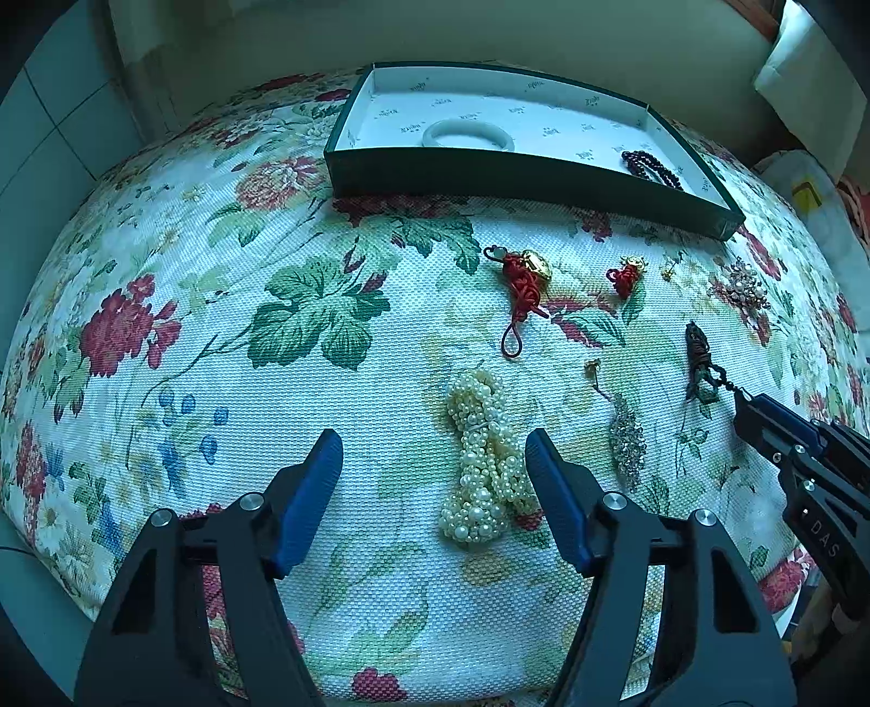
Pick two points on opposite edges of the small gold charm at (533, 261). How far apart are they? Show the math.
Real size ~ 1.9 cm
Opposite edges: (521, 253), (551, 274)
Size in pixels = sqrt((551 - 521)**2 + (274 - 253)**2) = 37 px
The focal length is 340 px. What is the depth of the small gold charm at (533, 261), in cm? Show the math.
Depth = focal length * real size / size in pixels = 340 * 1.9 / 37 = 17.5 cm
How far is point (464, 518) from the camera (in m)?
0.105
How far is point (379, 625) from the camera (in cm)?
9.5
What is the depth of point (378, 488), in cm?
12.0
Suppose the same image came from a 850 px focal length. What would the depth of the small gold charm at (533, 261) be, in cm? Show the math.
Depth = focal length * real size / size in pixels = 850 * 1.9 / 37 = 43.6 cm
